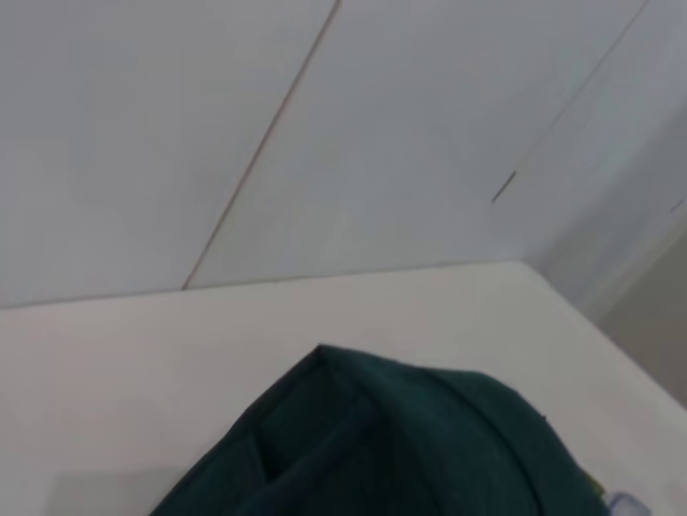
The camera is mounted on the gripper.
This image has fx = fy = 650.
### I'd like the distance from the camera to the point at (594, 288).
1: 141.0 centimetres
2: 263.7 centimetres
1

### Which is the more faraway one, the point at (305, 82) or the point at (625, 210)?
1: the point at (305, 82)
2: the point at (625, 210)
2

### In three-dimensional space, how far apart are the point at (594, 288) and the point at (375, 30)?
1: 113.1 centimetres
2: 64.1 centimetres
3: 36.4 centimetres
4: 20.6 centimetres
1

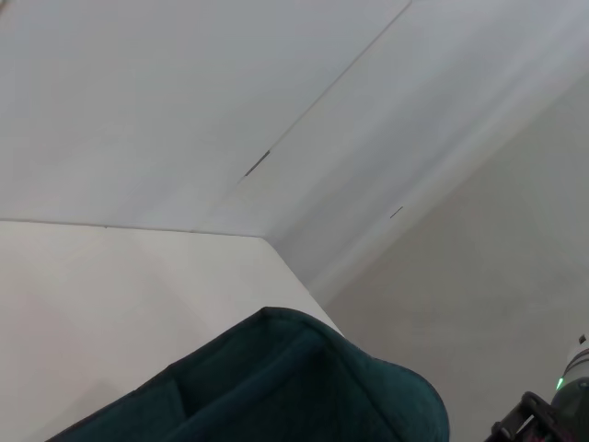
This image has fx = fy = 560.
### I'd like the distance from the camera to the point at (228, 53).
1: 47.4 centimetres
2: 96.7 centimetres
1

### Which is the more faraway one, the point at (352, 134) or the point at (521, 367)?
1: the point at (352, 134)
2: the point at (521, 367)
2

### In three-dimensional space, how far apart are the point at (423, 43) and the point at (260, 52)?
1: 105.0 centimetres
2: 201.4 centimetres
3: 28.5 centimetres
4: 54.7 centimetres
3

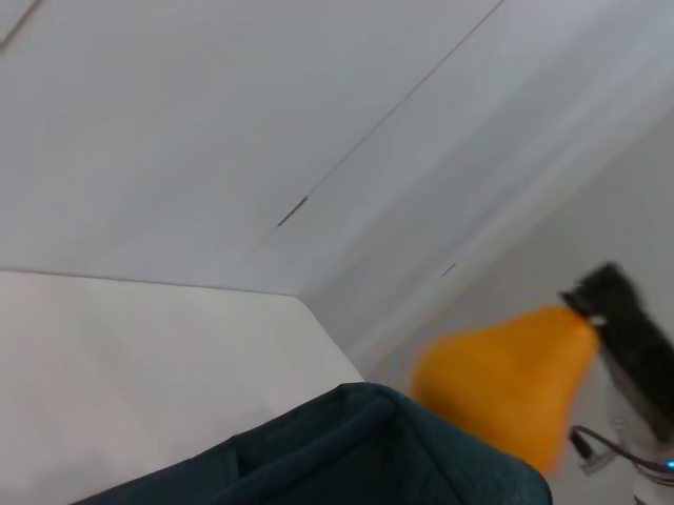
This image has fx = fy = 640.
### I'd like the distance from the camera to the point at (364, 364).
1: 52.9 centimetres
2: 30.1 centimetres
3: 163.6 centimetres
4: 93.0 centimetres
3

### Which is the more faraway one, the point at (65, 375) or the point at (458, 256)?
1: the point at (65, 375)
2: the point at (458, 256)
2

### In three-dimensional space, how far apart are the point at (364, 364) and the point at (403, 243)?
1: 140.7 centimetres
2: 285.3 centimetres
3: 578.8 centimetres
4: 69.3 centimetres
4

